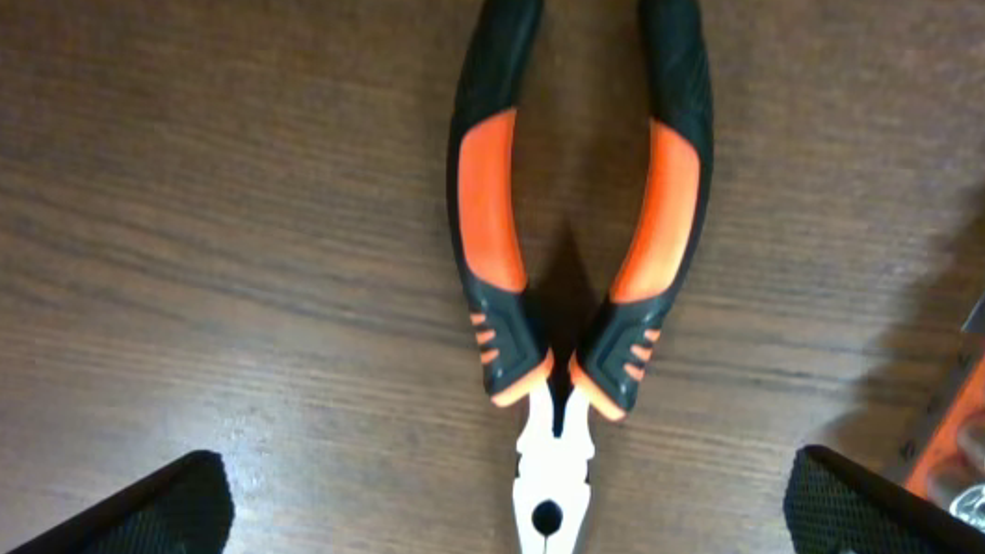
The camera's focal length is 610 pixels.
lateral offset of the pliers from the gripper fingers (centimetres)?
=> Right by 0.3 centimeters
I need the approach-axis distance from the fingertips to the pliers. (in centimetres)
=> 3.9 centimeters
